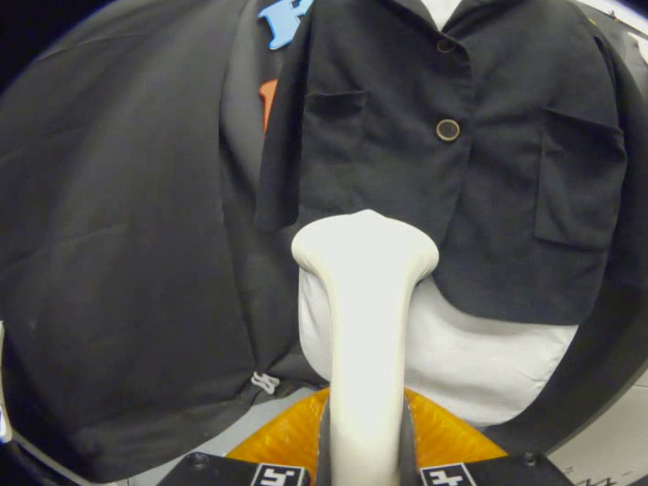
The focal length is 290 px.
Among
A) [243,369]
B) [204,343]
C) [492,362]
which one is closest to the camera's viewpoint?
[492,362]

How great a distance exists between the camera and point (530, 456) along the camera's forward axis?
4.4 cm

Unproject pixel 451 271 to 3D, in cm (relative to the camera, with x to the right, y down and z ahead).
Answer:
(12.2, 3.0, 25.8)

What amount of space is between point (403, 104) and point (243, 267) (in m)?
0.880

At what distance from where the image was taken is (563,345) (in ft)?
0.676

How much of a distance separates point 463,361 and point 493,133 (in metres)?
0.275

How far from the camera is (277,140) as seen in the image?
353mm

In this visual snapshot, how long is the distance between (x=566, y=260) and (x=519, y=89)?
205 millimetres

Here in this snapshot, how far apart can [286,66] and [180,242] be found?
685 millimetres

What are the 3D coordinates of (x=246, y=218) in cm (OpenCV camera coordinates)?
(-26.3, -9.7, 95.1)

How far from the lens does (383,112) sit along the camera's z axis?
26.4 centimetres

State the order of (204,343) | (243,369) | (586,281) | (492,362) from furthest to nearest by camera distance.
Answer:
(243,369) > (204,343) > (492,362) > (586,281)

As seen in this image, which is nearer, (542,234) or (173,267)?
(542,234)

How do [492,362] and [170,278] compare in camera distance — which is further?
[170,278]

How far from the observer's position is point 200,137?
0.782 metres

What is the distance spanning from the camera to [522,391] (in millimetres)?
227

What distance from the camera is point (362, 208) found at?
0.960 ft

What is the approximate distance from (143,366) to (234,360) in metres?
0.410

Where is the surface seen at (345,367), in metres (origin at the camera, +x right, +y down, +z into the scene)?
(0.008, 0.061, 0.114)

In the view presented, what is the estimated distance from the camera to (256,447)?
0.075 metres

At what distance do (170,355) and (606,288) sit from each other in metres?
1.172

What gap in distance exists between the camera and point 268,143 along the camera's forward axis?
0.362 metres

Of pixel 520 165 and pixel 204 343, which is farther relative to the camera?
pixel 204 343
